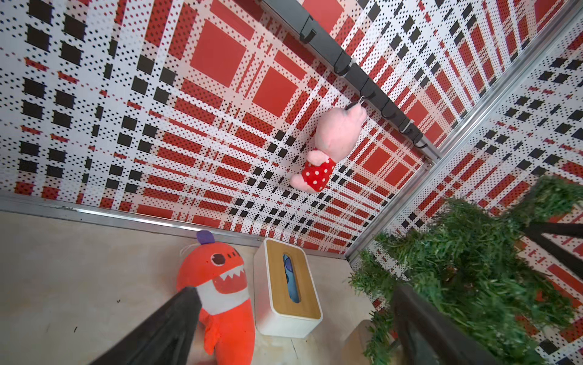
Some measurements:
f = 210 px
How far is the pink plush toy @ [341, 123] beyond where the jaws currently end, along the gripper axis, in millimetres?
approximately 325 millimetres

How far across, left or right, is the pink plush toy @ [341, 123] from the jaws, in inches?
3.4 inches right

